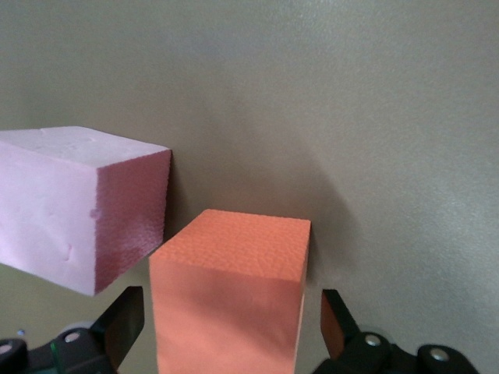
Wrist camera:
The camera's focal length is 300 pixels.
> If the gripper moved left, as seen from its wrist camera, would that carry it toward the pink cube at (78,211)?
Yes.
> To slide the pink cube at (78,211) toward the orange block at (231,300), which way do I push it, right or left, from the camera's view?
Right.
